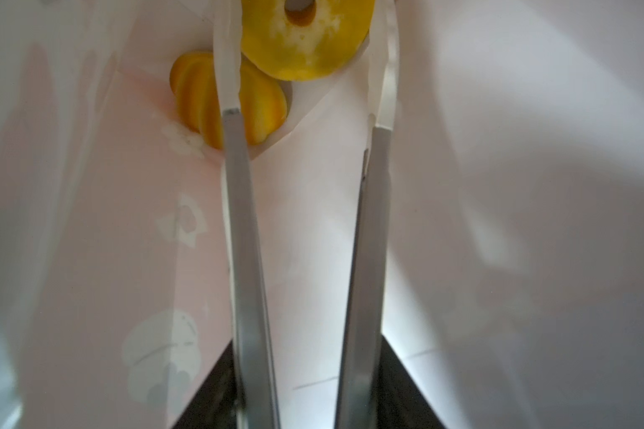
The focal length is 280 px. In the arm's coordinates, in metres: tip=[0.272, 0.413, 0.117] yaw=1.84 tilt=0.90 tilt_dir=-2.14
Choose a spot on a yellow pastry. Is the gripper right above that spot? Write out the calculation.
Yellow pastry: pixel (297, 44)
Going straight down, the gripper lands at: (303, 348)
Offset right in the image ≈ -0.034 m
Offset up in the image ≈ 0.138 m
Image right, in the arm's axes = (cos(yaw), sin(yaw)) = (cos(1.84), sin(1.84)) = (-0.266, 0.964)
Image up, in the arm's axes = (-sin(yaw), cos(yaw)) = (-0.964, -0.266)
Move = offset right × image right + offset up × image up = -0.034 × (-0.266, 0.964) + 0.138 × (-0.964, -0.266) = (-0.124, -0.069) m
Target = tip + move = (0.272, 0.413) + (-0.124, -0.069) = (0.148, 0.344) m
Distance to move = √((-0.124)² + (-0.069)²) = 0.142 m
Lined up (within 0.02 m)? 0.142 ≥ 0.02, so no
